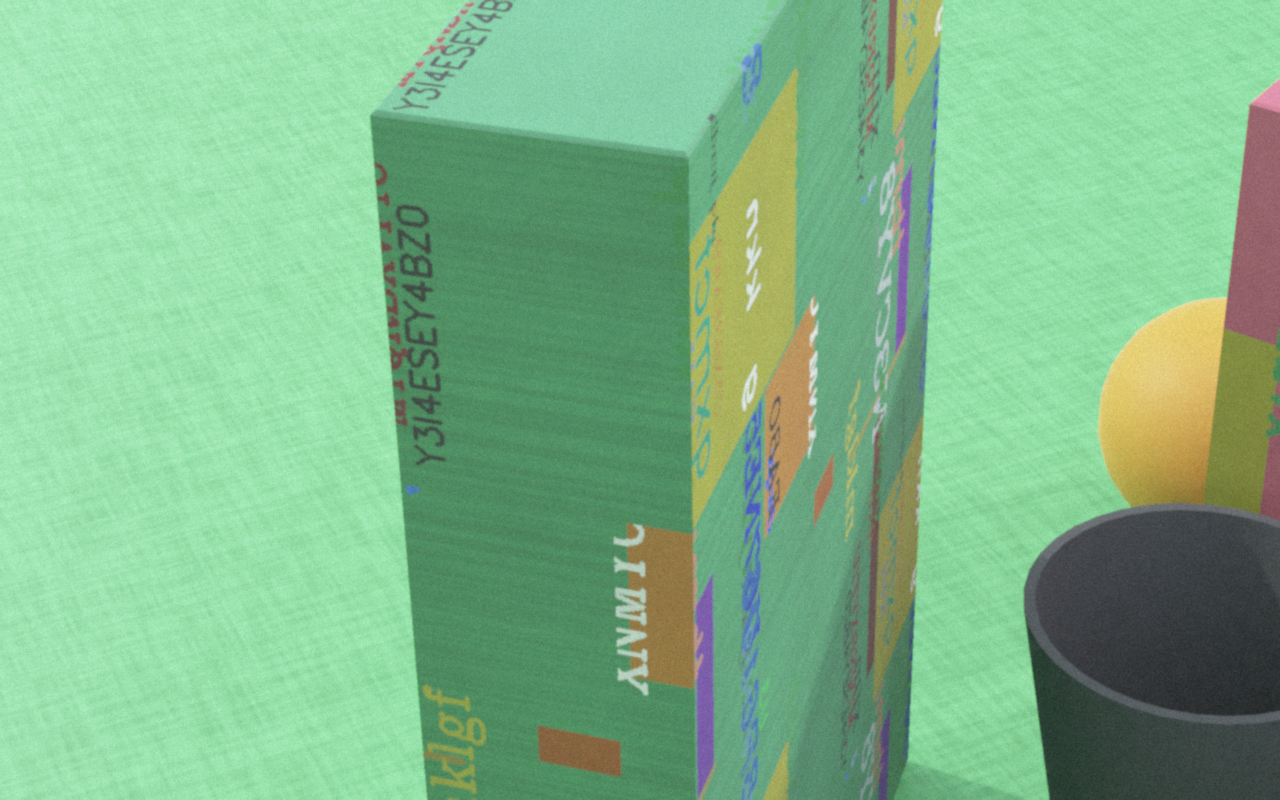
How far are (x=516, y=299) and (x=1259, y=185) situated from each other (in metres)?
0.28

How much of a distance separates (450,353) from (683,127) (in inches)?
2.38

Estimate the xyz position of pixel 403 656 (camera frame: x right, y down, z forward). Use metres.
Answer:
(-0.068, 0.074, 0.789)

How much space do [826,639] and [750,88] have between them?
0.18 meters

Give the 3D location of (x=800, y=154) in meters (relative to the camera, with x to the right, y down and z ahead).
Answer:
(0.030, -0.046, 0.506)

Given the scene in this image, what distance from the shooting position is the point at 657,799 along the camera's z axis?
0.51 m

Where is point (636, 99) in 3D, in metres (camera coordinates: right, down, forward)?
(-0.001, -0.049, 0.447)

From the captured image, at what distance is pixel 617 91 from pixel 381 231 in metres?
0.05

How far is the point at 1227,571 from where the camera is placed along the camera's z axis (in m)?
0.71

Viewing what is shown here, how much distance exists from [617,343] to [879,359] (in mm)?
170

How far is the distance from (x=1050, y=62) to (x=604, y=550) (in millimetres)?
660

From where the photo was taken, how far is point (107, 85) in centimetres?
109.6

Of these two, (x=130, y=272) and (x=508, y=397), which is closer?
(x=508, y=397)

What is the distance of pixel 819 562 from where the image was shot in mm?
584

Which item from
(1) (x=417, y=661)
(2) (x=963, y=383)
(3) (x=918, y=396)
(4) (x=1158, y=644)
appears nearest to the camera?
(1) (x=417, y=661)

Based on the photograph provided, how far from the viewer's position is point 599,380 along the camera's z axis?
1.510 ft

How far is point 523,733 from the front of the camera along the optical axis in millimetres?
510

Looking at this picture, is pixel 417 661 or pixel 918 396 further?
pixel 918 396

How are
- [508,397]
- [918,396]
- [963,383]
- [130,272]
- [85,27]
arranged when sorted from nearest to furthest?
[508,397] < [918,396] < [963,383] < [130,272] < [85,27]

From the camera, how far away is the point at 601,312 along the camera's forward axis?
1.484ft

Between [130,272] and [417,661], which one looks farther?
[130,272]

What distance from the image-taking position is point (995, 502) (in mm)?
847

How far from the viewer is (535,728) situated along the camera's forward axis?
0.51m
